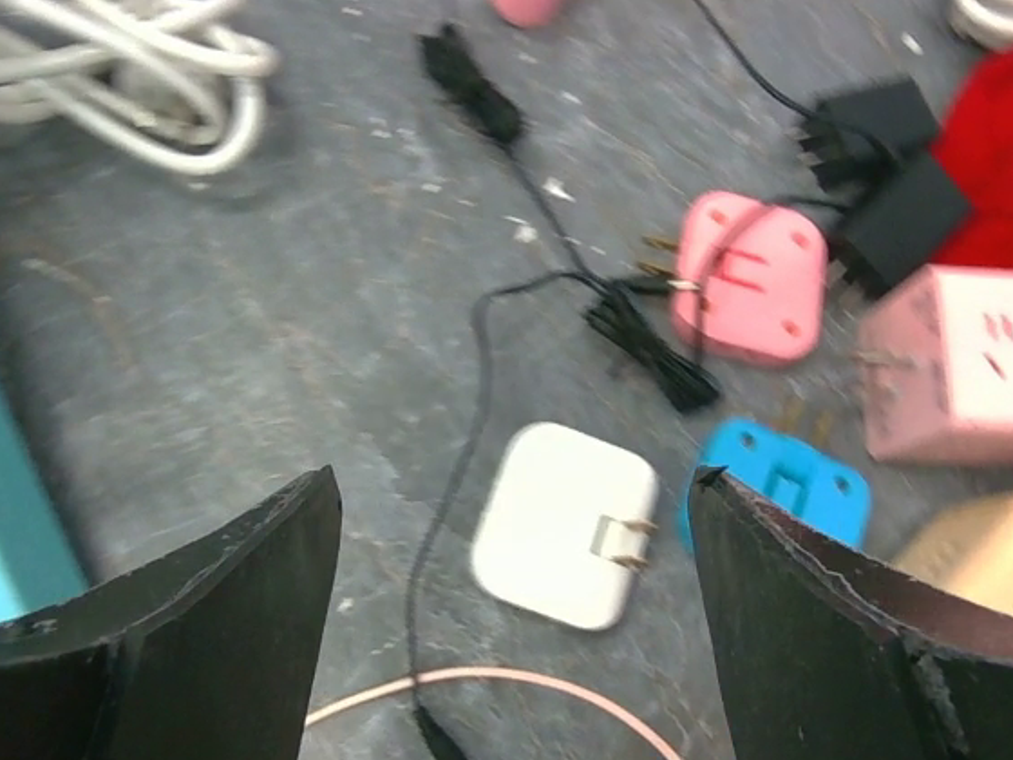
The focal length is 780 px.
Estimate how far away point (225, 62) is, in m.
0.27
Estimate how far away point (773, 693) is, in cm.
10.2
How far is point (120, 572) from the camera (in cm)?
26.0
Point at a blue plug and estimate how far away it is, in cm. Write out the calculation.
Location: (816, 489)
Endpoints: (712, 434), (867, 517)
Apparent span = sqrt((867 - 712)**2 + (517 - 434)**2) = 176 px
Real span ~ 6.6 cm
Depth = focal length * real span / apparent span = 780 * 6.6 / 176 = 29.2 cm
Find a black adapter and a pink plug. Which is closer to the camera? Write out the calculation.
Black adapter: at (869, 127), depth ~ 32.3 cm
Pink plug: at (986, 393), depth ~ 26.3 cm
Depths: 26.3 < 32.3
Closer: pink plug
